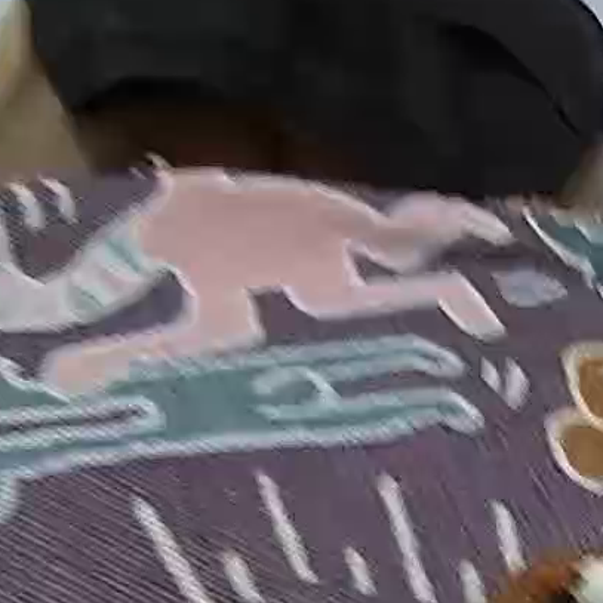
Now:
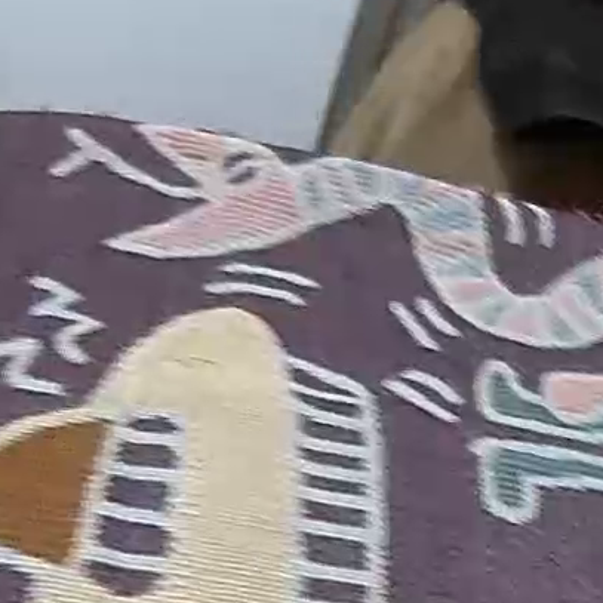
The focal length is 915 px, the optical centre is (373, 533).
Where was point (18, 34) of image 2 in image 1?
out of view
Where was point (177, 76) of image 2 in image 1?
out of view
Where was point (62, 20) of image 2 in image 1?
out of view
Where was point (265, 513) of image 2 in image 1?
out of view
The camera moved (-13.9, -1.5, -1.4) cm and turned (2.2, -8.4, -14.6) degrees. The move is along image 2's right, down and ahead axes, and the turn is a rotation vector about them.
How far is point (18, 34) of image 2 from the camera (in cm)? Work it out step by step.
Same point in image 1: out of view, so can't triangulate
Estimated depth ≈ 141.7 cm
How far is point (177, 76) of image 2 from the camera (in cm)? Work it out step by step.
Same point in image 1: out of view, so can't triangulate
Estimated depth ≈ 152.9 cm
